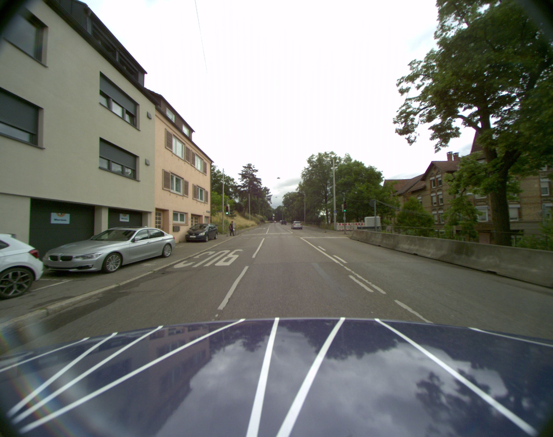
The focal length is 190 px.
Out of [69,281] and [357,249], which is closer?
[69,281]

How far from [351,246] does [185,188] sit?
1380 cm

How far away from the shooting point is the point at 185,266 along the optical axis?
8016 mm

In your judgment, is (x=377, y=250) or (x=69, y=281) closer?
(x=69, y=281)

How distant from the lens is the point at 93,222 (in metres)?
8.54

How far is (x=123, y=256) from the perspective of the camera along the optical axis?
6.63m

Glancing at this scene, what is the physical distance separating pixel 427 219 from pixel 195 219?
23679 mm

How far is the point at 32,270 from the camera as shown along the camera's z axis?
447 cm

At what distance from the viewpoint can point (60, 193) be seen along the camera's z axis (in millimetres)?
6861

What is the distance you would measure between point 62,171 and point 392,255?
14.6m

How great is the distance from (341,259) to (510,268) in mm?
5231

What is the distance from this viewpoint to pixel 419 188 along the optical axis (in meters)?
38.0

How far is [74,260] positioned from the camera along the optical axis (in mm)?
5564

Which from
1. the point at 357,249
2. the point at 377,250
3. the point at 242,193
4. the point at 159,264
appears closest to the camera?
the point at 159,264

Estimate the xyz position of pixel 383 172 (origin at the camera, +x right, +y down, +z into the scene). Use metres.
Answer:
(15.15, -6.82, 27.82)

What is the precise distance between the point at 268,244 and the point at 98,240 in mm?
9029

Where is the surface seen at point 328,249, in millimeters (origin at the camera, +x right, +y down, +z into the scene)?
(3402, 1902, 12870)

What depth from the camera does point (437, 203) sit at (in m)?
33.8

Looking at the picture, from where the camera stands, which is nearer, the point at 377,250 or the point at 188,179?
the point at 377,250

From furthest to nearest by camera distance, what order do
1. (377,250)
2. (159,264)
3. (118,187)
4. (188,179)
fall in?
1. (188,179)
2. (377,250)
3. (118,187)
4. (159,264)

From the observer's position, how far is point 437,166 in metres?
33.1

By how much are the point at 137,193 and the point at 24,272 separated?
695 cm

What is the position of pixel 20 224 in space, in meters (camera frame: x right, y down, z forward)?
(-7.77, 0.10, 5.87)
